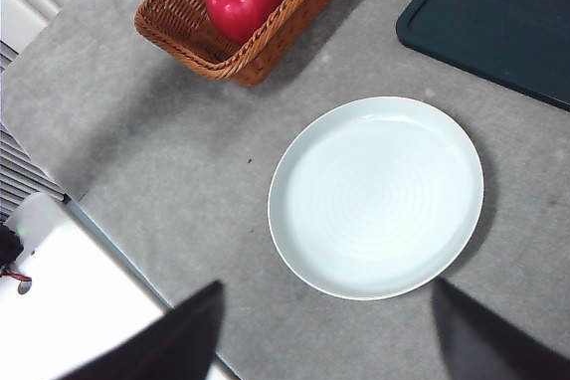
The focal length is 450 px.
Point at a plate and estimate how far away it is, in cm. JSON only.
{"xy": [374, 201], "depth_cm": 38.8}
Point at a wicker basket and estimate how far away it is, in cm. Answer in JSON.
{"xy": [171, 17], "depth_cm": 54.7}
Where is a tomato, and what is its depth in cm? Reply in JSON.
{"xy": [240, 2], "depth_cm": 46.2}
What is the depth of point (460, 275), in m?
0.342
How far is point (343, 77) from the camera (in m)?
0.461
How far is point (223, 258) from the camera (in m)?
0.421
